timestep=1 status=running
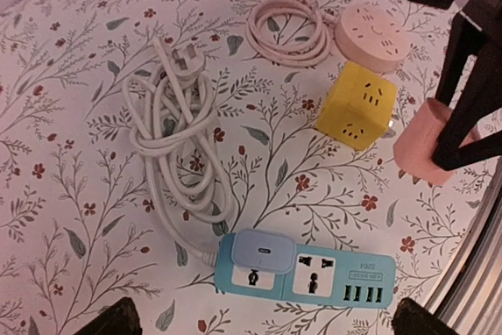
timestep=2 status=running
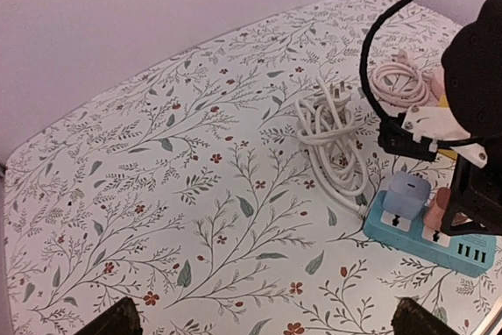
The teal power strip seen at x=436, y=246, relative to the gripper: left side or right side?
To line up with the teal power strip seen at x=436, y=246, the gripper must shift right.

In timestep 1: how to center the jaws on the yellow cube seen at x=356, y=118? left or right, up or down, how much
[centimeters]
The sideways and vertical offset from the gripper's axis to the yellow cube seen at x=356, y=118 is 8.1 cm to the right and 1.6 cm up.

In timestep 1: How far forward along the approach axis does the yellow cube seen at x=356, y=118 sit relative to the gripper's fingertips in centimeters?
The axial distance from the jaws to the yellow cube seen at x=356, y=118 is 19.4 cm.

